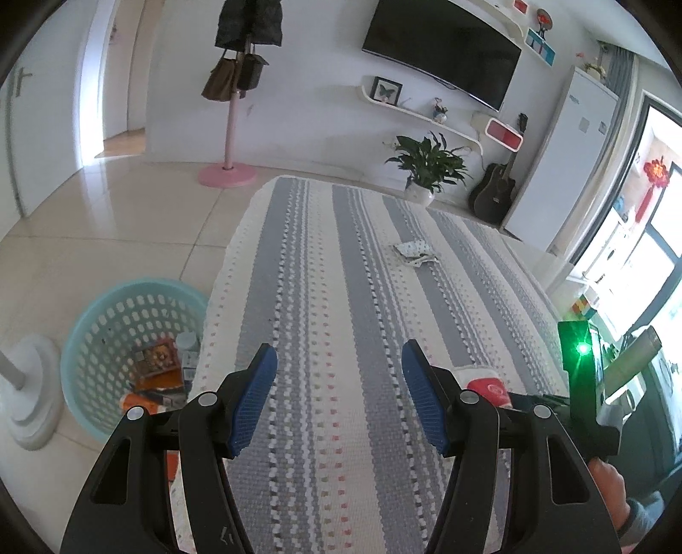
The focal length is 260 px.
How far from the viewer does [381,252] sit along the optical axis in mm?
413

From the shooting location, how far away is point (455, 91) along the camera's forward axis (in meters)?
1.319

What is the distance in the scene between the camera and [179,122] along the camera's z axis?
123.5 centimetres

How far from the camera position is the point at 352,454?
0.600 feet

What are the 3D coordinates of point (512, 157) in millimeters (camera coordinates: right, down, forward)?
(1403, -1026, 1639)

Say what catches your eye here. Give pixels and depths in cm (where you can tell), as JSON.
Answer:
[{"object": "striped woven rug", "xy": [341, 273], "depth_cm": 35.1}, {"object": "turquoise perforated basket", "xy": [92, 337]}, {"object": "crumpled dotted wrapper", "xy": [412, 252], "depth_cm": 42.7}]

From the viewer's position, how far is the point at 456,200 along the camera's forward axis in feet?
6.336

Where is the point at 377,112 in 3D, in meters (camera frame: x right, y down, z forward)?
(0.228, -1.089, 1.420)

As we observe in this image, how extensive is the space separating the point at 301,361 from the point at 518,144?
212.7 centimetres

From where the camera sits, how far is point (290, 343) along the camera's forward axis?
251 mm

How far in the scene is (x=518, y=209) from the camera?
1.743 m

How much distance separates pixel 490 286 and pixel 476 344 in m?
0.172

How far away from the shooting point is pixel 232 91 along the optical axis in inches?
39.47

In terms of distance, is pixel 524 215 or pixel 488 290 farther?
pixel 524 215

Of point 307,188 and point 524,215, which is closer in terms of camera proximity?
point 307,188

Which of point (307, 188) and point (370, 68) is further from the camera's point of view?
point (370, 68)

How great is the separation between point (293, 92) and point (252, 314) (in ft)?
5.164

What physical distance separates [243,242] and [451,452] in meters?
0.356
